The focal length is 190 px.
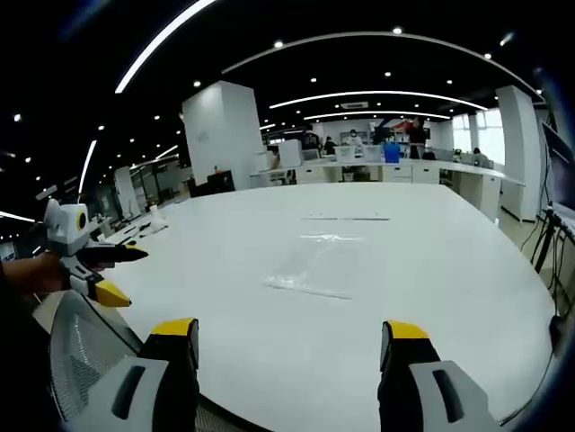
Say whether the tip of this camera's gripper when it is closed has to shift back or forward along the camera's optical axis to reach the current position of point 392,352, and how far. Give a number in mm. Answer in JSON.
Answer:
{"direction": "back", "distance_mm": 60}

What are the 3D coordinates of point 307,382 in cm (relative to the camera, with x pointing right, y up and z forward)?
(2.3, -17.9, 16.7)

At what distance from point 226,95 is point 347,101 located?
4.03 meters

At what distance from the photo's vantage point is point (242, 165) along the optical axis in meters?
2.72

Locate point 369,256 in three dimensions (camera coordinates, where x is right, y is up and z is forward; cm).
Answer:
(17.9, -5.8, 38.8)

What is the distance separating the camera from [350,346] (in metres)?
0.20

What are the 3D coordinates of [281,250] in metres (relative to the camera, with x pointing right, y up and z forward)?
(-0.017, -0.053, 0.476)

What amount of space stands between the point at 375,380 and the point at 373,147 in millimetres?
2611

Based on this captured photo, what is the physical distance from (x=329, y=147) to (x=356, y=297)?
17.901 feet

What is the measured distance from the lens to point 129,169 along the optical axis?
3.95 meters

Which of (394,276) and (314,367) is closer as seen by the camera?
(314,367)

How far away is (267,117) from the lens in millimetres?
5012

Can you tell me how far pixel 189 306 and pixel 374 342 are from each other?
0.33 metres

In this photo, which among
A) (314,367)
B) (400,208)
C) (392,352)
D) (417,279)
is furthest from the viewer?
(400,208)

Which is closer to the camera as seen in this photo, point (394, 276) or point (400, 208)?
point (394, 276)

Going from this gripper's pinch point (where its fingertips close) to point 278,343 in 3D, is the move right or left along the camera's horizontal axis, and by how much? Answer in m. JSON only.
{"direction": "left", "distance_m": 0.026}

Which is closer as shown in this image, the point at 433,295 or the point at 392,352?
the point at 392,352

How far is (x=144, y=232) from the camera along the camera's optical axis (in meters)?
0.88

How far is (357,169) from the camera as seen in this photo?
14.022 feet

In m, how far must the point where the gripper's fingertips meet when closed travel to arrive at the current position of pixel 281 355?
0.14

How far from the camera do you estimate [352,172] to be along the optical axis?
14.176 ft

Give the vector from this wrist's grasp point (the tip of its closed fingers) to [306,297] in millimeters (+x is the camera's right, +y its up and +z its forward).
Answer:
(20, -60, 181)

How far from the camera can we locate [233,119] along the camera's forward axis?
2.47 m

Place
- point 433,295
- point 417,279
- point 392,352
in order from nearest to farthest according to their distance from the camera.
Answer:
point 392,352 < point 433,295 < point 417,279

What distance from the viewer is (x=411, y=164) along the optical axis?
74.65 inches

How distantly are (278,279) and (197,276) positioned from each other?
20.8 centimetres

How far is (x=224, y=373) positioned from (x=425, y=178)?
8.442ft
